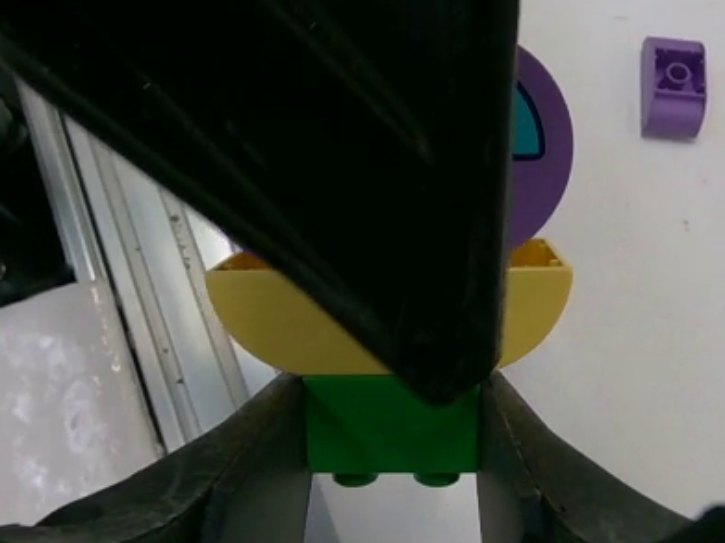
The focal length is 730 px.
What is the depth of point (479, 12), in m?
0.08
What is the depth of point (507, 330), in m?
0.13
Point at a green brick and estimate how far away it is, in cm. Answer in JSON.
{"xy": [392, 427], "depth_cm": 13.2}
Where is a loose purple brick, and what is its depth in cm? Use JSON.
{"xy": [674, 88], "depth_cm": 41.6}
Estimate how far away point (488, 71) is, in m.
0.08
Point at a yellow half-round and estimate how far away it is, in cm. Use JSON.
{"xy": [277, 319], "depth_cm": 12.6}
